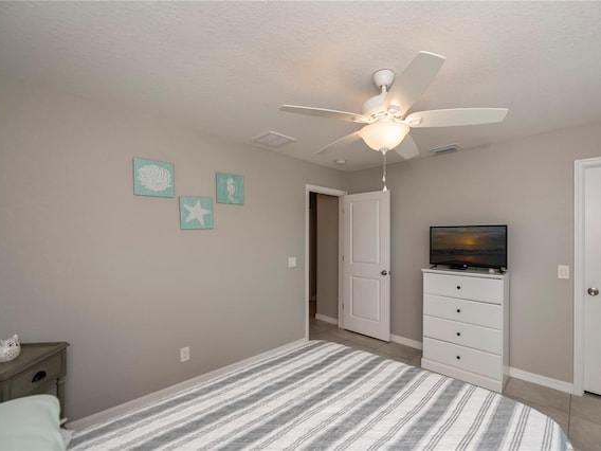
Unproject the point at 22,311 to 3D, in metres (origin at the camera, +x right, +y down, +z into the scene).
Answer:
(-1.77, 0.55, 1.81)

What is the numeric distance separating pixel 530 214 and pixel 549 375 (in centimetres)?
154

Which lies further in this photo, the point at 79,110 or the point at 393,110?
the point at 79,110

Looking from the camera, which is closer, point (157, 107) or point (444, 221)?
point (157, 107)

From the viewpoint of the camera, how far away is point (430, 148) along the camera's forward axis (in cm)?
297

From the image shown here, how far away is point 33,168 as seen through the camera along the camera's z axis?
6.08ft

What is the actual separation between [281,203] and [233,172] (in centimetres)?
72

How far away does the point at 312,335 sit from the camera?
3886 mm

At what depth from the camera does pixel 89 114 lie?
2.05 metres

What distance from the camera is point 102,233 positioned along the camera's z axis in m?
2.09

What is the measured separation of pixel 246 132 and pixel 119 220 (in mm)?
1316

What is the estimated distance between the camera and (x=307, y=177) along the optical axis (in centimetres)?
359

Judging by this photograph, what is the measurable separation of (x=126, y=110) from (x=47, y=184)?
78 cm

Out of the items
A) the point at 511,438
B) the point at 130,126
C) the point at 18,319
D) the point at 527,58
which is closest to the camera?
the point at 511,438

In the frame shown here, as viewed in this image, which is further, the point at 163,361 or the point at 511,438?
the point at 163,361

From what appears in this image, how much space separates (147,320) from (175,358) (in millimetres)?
439

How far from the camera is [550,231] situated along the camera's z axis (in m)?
2.49

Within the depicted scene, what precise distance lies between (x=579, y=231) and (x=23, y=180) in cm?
433

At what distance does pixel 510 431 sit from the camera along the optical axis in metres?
1.08

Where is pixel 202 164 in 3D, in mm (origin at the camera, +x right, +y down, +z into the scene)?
(-933, -583, 2648)

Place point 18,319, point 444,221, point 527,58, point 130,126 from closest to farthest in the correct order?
point 527,58 < point 18,319 < point 130,126 < point 444,221

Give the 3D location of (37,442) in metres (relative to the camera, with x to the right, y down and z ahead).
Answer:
(-0.82, 0.68, 0.88)

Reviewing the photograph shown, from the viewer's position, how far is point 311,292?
19.8 feet
